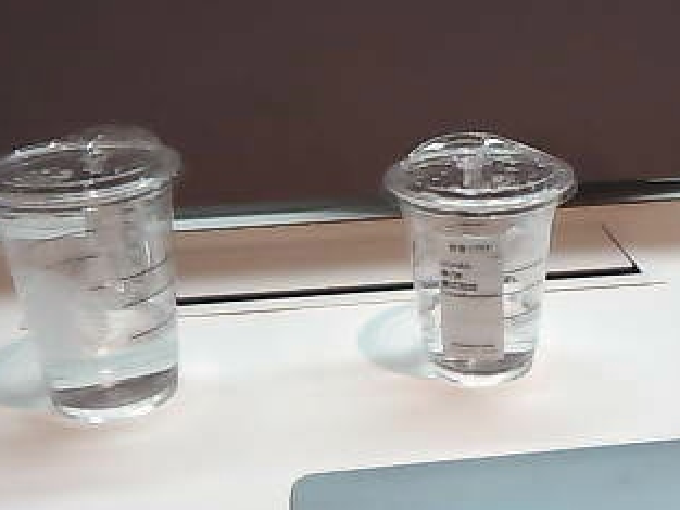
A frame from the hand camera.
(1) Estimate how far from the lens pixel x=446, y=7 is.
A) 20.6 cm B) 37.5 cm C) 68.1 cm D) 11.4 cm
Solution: C) 68.1 cm
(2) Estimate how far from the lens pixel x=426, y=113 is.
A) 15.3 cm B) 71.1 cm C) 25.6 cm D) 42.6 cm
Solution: B) 71.1 cm
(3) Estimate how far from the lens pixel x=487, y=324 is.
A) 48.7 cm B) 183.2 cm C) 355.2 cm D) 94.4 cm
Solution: A) 48.7 cm
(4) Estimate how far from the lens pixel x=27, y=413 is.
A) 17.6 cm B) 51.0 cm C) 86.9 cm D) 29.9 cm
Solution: B) 51.0 cm
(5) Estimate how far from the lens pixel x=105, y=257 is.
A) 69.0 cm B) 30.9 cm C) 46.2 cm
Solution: C) 46.2 cm
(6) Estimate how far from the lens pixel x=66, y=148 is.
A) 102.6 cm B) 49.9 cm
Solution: B) 49.9 cm
